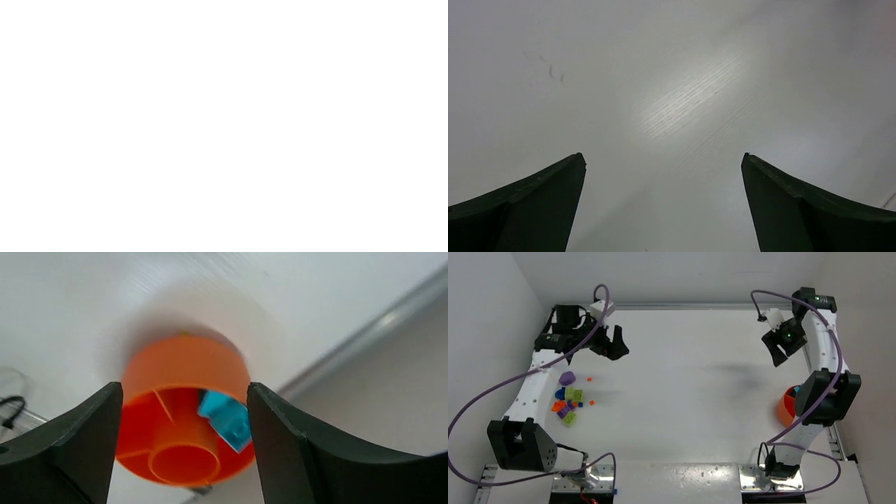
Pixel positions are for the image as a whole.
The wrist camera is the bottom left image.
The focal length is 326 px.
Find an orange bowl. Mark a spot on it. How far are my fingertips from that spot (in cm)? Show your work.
Where the fingertips would meet: at (184, 390), depth ≈ 14.9 cm
Orange bowl: at (182, 363), depth ≈ 28.9 cm
Ahead = object depth − fingertip depth = 28.9 − 14.9 = 14.0 cm
Right of the fingertips ≈ -0.4 cm
Down from the fingertips ≈ -0.3 cm
Distance = √(ahead² + right² + down²) = √(14.0² + (-0.4)² + (-0.3)²) = 14.0 cm
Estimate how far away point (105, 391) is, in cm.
13.2
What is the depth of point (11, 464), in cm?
6.0
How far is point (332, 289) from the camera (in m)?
0.318
